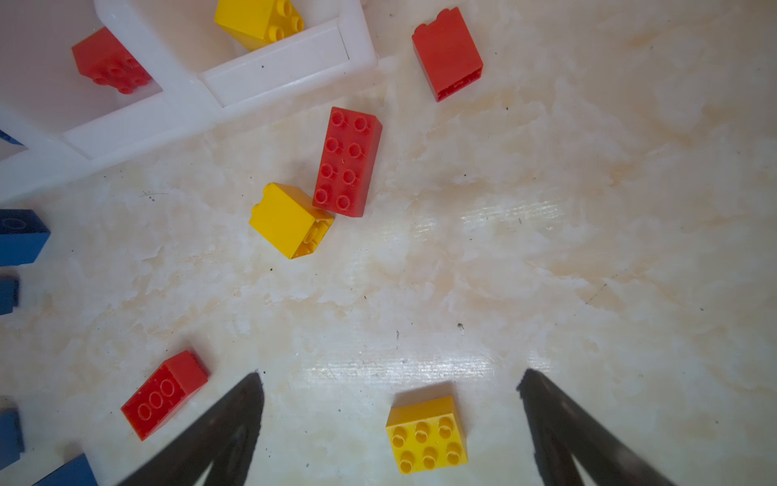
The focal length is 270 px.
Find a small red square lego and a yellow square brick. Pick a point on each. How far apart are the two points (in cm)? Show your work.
Small red square lego: pixel (446, 51), depth ≈ 16.9 cm
Yellow square brick: pixel (425, 431), depth ≈ 17.7 cm
Offset across the image ≈ 22.6 cm
Depth offset = 17.7 - 16.9 = 0.8 cm
Distance = sqrt(offset across the image^2 + depth offset^2) = sqrt(22.6^2 + 0.8^2) = 22.6 cm
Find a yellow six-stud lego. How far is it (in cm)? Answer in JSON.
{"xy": [257, 21], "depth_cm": 17.0}
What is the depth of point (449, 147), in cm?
18.6
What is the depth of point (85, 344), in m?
0.260
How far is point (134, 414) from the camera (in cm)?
22.4
